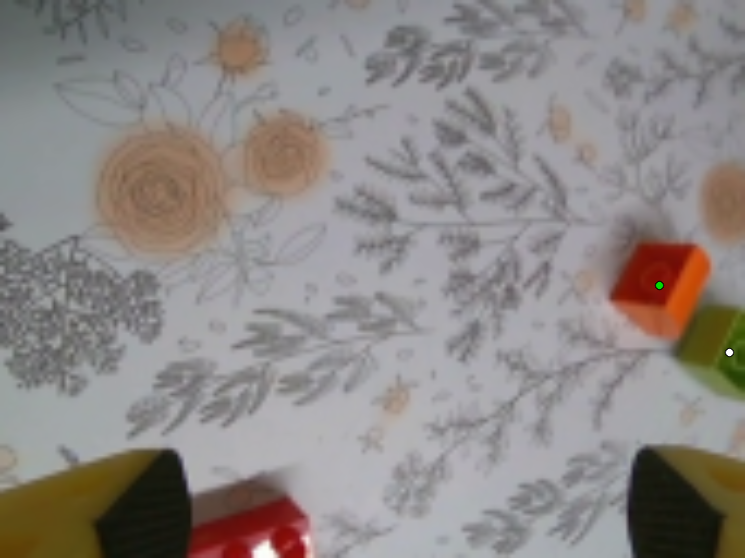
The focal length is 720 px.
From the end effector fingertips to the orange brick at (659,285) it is 225 mm.
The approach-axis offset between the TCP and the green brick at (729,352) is 186 mm.
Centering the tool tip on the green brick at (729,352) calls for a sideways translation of 144 mm right.
